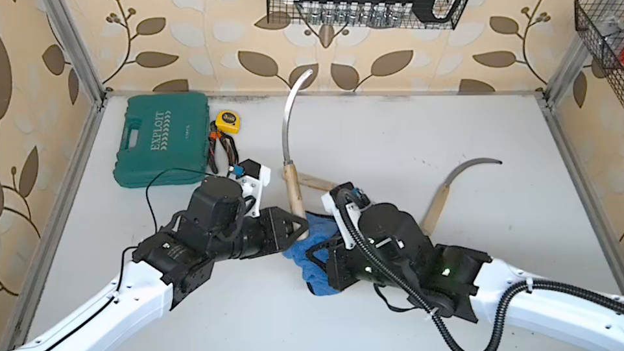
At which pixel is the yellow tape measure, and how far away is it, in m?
(228, 121), 1.146 m
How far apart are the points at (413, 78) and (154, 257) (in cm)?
86.1
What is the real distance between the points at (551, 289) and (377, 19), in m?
0.560
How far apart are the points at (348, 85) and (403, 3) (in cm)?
39.4
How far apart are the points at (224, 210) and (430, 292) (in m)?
0.275
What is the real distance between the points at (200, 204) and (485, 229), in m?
0.642
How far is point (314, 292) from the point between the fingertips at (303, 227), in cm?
11.7
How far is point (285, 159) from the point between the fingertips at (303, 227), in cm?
11.8
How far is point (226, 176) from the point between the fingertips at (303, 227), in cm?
19.3
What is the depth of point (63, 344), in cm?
46.1
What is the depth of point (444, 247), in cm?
63.0
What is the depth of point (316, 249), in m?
0.755
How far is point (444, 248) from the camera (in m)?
0.627
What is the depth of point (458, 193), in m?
1.049
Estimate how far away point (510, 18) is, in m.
1.096
